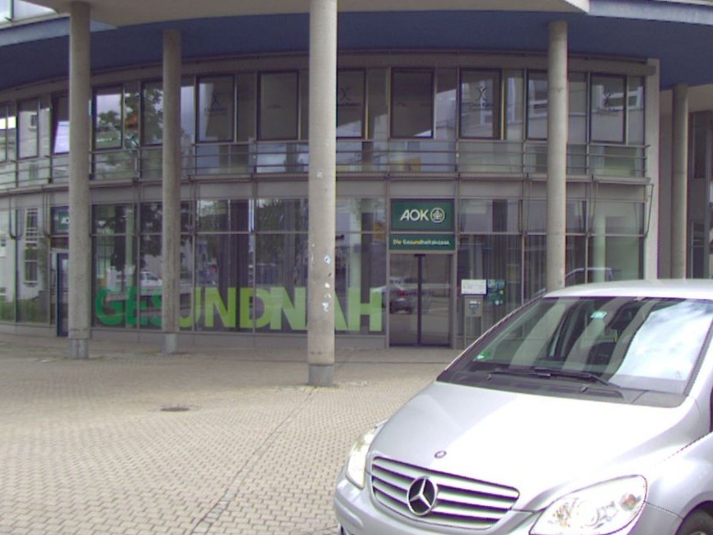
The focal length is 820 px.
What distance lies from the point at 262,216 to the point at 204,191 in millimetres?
1571

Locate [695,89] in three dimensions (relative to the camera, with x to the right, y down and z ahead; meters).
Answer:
(10.09, -5.13, 25.14)

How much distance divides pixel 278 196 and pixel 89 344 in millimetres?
5744

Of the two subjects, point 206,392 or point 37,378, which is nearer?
point 206,392

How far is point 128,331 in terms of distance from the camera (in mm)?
21128

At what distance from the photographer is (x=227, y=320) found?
66.3 feet

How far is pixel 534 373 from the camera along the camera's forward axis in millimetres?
4420

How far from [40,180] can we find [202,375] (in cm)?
1191

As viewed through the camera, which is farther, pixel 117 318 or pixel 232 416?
pixel 117 318

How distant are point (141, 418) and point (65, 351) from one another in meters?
10.4

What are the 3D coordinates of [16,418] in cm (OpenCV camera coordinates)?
(-347, 148, 813)

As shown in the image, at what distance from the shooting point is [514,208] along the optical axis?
20511 mm

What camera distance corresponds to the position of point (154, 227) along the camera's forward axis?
70.3 ft

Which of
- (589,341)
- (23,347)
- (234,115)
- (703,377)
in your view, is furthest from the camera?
(234,115)

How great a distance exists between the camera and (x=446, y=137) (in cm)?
1971

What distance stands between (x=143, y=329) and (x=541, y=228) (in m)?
10.3

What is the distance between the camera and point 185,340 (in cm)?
2043

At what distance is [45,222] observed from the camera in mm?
22253

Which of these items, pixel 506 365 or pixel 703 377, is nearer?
pixel 703 377

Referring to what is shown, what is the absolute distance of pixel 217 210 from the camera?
21.0 meters

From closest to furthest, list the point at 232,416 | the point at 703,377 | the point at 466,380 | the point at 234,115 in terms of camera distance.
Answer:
the point at 703,377 < the point at 466,380 < the point at 232,416 < the point at 234,115

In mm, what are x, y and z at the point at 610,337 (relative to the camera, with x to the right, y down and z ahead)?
(1730, 462, 5696)

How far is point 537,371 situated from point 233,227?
16223 millimetres
